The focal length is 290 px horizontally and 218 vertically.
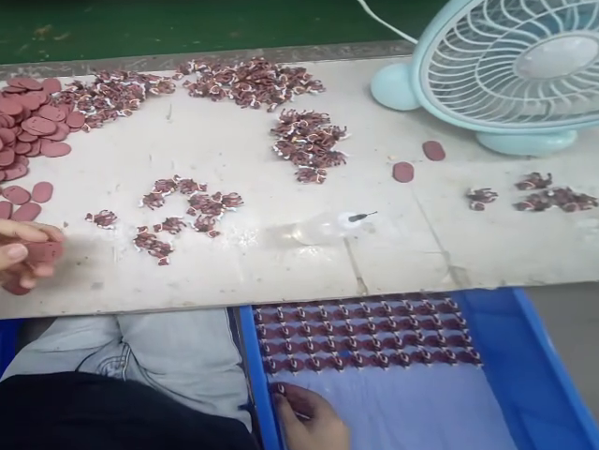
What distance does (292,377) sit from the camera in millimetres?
534

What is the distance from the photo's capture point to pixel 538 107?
38.5cm

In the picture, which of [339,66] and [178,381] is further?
[339,66]

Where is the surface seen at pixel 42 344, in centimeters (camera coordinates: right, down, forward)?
(-34.3, 22.7, 32.5)

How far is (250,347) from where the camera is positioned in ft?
1.452

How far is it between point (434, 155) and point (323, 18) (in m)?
0.301

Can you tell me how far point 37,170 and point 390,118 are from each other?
1.484 feet

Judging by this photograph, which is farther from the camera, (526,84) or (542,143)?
(542,143)

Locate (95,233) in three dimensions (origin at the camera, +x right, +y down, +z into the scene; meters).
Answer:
(-0.219, 0.015, 0.275)

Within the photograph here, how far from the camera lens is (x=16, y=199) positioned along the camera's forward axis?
0.249 metres

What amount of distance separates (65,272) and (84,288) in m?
0.033

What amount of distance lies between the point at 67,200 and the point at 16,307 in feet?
0.540

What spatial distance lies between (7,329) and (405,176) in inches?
42.33

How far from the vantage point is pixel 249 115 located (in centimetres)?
37.0

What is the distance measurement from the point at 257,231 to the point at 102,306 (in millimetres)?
199

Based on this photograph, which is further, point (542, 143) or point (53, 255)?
point (542, 143)

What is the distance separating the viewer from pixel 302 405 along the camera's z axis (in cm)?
48.0

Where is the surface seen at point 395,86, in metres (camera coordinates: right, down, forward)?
(0.106, -0.220, 0.403)

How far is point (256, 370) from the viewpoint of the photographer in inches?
17.15

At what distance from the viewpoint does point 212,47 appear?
387 millimetres

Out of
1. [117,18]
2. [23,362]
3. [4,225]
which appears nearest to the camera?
[4,225]

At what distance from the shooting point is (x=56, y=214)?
10.46 inches

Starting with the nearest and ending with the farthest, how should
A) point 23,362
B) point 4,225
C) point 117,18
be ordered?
point 4,225
point 23,362
point 117,18
